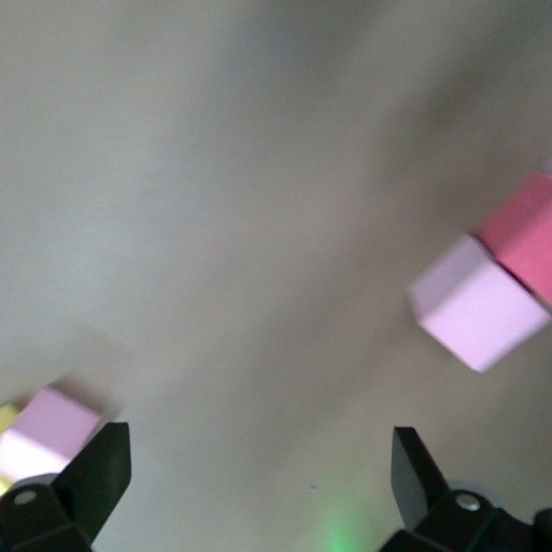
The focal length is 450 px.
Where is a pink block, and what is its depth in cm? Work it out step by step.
Location: (472, 305)
Edges: (432, 267), (513, 347)
Size in pixels = sqrt((513 - 432)**2 + (347 - 267)**2) = 114 px
Physical size ~ 8.2 cm
Depth = focal length * physical size / size in pixels = 450 * 8.2 / 114 = 32.4 cm
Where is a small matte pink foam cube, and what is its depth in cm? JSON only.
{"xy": [54, 426], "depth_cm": 41.5}
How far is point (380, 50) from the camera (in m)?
0.295
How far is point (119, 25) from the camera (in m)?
0.301
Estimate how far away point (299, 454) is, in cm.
45.2
